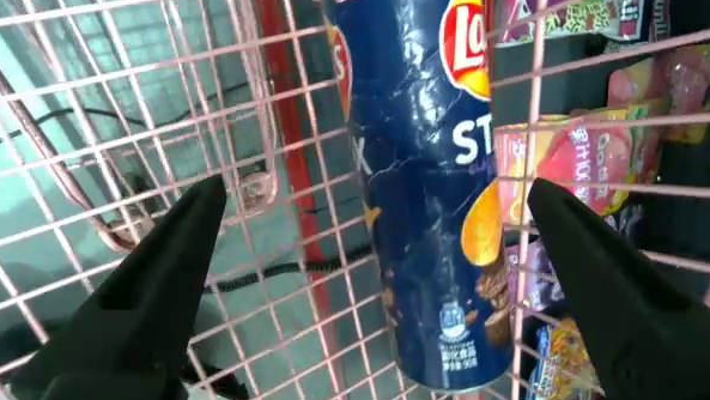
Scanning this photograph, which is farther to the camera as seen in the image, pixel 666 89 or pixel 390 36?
pixel 666 89

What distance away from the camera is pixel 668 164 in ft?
1.596

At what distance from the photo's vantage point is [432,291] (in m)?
0.177

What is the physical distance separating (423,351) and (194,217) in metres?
0.133

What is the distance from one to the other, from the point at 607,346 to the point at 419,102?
0.101 metres

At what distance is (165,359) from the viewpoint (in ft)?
0.278

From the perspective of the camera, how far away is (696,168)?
0.465 meters

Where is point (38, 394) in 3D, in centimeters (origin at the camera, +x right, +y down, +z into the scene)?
(-5.2, 3.2, 6.2)

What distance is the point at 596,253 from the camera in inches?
3.65

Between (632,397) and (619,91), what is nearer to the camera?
(632,397)

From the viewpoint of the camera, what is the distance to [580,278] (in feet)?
0.325

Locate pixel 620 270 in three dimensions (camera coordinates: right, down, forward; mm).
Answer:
(61, 16, 89)

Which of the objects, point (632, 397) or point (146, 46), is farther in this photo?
point (146, 46)

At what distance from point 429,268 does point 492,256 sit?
0.030 m

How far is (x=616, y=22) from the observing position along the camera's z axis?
1.065 ft

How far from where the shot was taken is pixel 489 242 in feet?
0.574

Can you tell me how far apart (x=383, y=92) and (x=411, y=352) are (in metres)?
0.127

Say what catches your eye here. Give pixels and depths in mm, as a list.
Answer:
- can (429, 189): 162 mm
